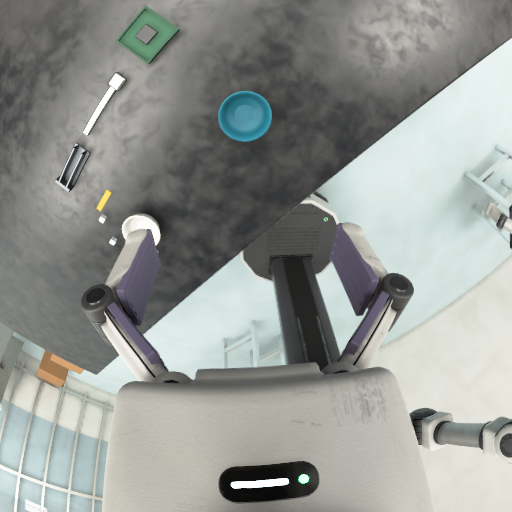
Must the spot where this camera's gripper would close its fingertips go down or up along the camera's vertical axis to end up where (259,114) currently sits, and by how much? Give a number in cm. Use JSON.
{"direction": "up", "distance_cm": 23.8}

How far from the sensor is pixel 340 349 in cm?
265.9

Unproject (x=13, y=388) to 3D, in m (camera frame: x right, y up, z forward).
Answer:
(-3.373, -1.843, 2.107)

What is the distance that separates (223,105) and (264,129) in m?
0.080

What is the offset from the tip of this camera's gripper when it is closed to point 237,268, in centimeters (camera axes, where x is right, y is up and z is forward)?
(-12.0, -9.2, 161.9)

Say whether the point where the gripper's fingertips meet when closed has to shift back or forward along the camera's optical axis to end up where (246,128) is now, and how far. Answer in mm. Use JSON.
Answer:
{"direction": "forward", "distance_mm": 281}

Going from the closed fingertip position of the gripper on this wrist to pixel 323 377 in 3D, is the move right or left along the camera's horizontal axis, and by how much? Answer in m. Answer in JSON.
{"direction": "right", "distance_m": 0.022}

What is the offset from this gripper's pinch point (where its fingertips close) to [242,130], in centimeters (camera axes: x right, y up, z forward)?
(-1.8, 21.3, 28.1)

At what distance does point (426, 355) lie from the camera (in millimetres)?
2274

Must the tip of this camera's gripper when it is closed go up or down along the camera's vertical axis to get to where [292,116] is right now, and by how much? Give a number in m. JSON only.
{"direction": "up", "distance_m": 0.245}

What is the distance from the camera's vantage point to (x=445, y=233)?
1.681m

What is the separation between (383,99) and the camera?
39.2 centimetres

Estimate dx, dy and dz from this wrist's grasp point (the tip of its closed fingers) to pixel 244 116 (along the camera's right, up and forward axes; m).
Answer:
(-0.015, 0.237, 0.270)

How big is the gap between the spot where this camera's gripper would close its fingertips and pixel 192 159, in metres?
0.384

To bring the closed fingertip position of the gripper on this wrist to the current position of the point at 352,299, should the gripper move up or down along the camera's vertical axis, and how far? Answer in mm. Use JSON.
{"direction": "down", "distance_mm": 28}

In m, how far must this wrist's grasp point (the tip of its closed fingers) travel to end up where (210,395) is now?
0.094

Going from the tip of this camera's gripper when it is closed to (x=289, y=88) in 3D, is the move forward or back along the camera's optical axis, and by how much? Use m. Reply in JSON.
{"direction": "forward", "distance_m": 0.246}

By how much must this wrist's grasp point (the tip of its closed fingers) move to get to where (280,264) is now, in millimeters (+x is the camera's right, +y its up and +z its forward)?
(132, -51, 1193)

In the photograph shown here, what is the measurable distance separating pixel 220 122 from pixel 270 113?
0.083m

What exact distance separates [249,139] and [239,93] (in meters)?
0.082
